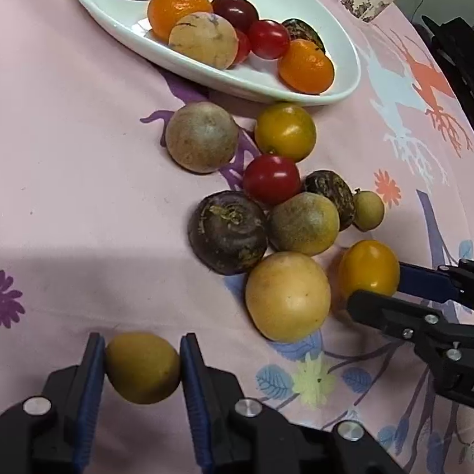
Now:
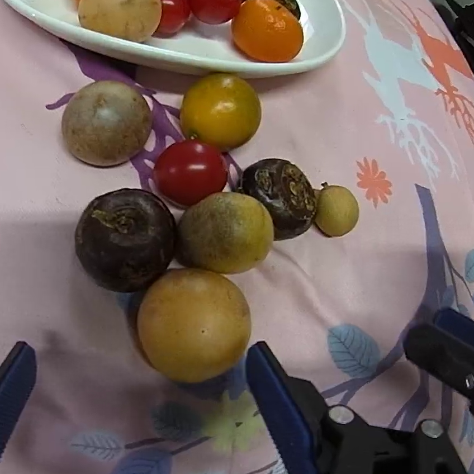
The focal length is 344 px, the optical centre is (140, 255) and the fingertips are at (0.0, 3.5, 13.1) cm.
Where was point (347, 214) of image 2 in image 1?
[378, 212]
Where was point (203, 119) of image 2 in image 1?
[280, 138]
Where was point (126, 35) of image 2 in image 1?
[214, 65]
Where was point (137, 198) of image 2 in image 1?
[239, 197]
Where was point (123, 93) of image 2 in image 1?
[223, 113]
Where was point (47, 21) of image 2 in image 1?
[146, 44]
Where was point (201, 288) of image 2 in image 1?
[300, 263]
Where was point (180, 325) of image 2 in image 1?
[290, 292]
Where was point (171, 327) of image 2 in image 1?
[283, 295]
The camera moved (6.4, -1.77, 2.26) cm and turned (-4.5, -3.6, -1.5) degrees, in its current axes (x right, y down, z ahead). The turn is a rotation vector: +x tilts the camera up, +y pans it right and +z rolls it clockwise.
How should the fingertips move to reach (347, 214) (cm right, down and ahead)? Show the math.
Same point in image 1: (378, 212)
Lens distortion: too large to triangulate
Estimated depth: about 14.9 cm
Right of the camera: about 10.4 cm
Down from the camera: about -2.0 cm
Offset = (right, down, depth) - fingertips = (10.4, -2.0, 14.9) - (0.0, 3.5, 13.1) = (10.4, -5.5, 1.8) cm
If I closed now, would that point be between the fingertips? no
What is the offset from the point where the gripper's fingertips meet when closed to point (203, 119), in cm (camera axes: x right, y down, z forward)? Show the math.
Same point in image 1: (280, 138)
Lens distortion: too large to triangulate
Estimated depth: about 14.2 cm
Right of the camera: about 2.8 cm
Down from the camera: about -6.0 cm
Offset = (right, down, depth) - fingertips = (2.8, -6.0, 14.2) - (0.0, 3.5, 13.1) = (2.8, -9.5, 1.1) cm
If I closed now, would that point be between the fingertips? no
